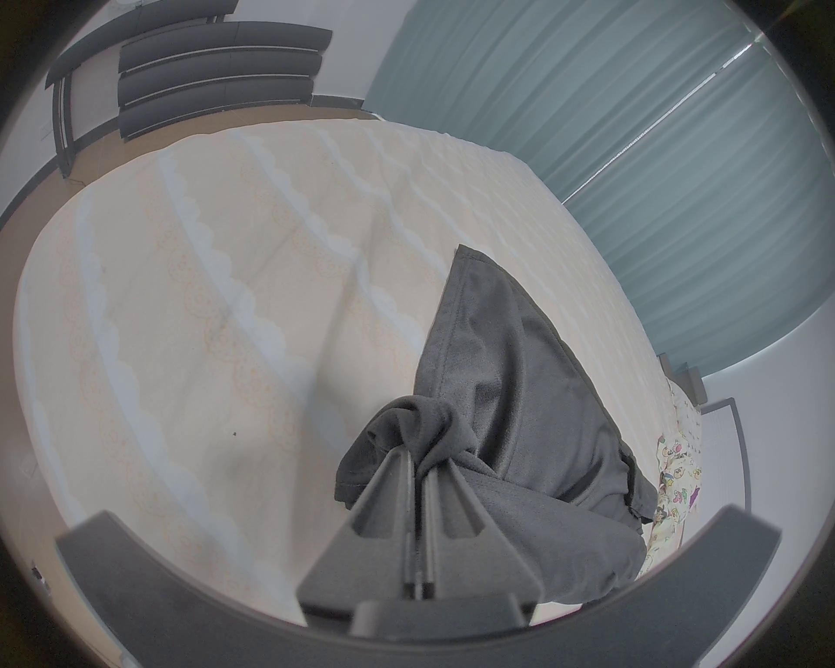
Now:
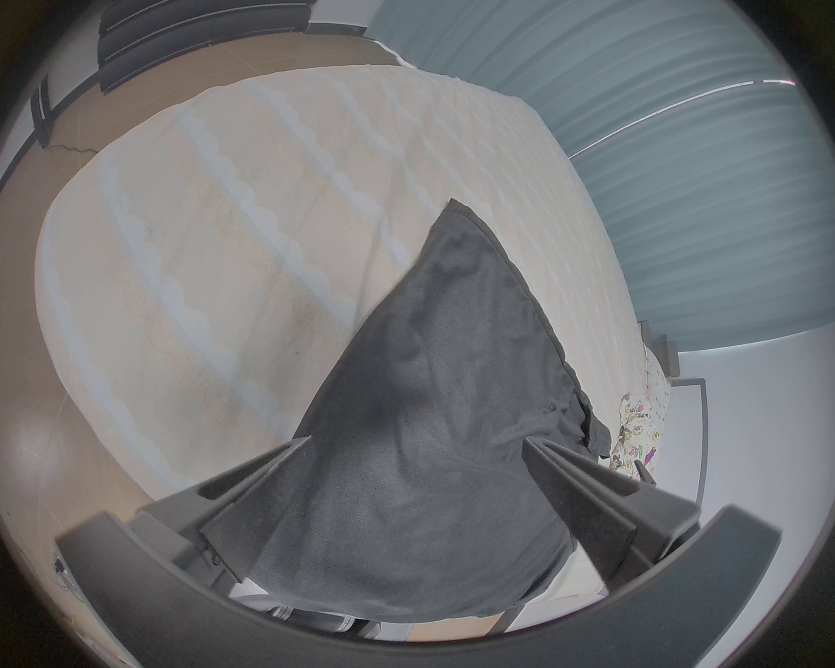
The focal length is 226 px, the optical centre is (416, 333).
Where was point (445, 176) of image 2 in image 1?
[438, 219]
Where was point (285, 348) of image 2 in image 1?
[220, 426]
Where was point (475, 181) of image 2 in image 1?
[472, 225]
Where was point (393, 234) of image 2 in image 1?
[375, 281]
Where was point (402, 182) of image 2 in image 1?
[387, 225]
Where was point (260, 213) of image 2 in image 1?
[214, 257]
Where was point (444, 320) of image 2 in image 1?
[444, 387]
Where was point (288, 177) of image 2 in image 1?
[254, 220]
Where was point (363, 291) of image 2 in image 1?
[330, 352]
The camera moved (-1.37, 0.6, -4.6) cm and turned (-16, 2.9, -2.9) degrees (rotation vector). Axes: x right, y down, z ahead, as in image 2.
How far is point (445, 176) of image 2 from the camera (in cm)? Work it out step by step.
Match in image 1: (438, 219)
Lens distortion: too large to triangulate
Estimated depth ≈ 23.2 cm
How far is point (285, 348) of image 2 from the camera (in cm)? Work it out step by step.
Match in image 1: (220, 426)
Lens distortion: too large to triangulate
Estimated depth ≈ 12.5 cm
